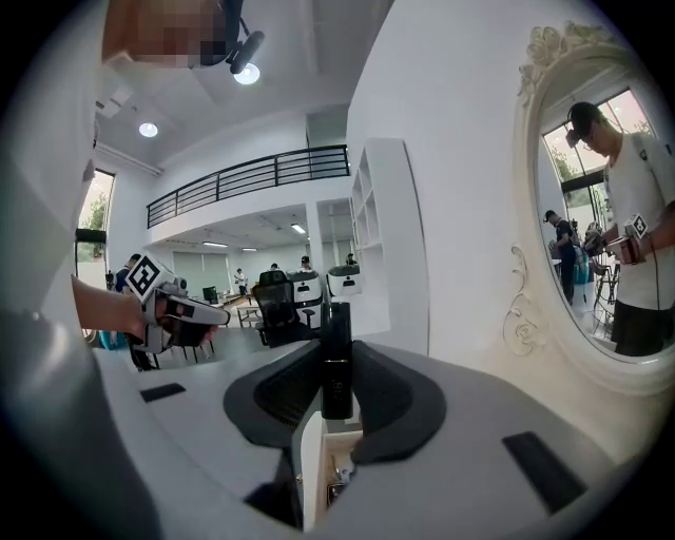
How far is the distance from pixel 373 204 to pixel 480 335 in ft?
3.26

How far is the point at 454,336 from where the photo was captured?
0.61 metres

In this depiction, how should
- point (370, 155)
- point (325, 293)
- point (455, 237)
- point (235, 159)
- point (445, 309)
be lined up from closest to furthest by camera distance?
point (455, 237) < point (445, 309) < point (370, 155) < point (325, 293) < point (235, 159)

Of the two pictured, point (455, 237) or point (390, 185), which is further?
point (390, 185)

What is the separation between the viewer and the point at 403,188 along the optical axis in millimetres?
822

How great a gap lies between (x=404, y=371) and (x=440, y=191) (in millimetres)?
790

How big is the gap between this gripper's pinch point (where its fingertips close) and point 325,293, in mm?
2659

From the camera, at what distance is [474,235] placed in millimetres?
460

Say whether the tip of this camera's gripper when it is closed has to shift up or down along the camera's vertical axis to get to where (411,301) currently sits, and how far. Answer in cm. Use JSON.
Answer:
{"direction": "down", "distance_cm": 14.4}

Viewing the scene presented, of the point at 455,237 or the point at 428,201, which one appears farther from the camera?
the point at 428,201

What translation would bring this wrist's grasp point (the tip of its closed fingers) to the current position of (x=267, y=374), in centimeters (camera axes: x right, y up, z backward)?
(-2.5, 0.4, 4.6)

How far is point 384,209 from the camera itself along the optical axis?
2.711 ft

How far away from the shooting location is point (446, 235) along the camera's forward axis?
62.5 cm

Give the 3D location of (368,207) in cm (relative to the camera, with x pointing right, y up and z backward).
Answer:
(22.4, 42.7, -110.3)

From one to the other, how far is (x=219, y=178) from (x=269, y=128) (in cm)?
179.0

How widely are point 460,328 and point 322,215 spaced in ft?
12.29

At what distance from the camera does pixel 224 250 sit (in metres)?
5.72

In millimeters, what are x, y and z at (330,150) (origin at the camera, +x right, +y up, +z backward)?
(-154, 2583, -3100)

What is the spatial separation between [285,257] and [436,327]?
5869mm

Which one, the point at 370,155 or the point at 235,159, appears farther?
the point at 235,159

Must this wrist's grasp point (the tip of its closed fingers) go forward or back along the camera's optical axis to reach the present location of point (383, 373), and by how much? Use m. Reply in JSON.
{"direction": "back", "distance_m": 0.035}

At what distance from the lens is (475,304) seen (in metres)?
0.48

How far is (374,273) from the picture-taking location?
1541 mm

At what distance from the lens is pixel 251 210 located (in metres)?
3.00

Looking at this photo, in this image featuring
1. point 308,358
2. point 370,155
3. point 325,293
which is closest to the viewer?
point 308,358

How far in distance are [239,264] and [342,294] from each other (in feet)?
18.34

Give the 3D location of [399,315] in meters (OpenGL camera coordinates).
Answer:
(0.348, -0.280, -0.849)
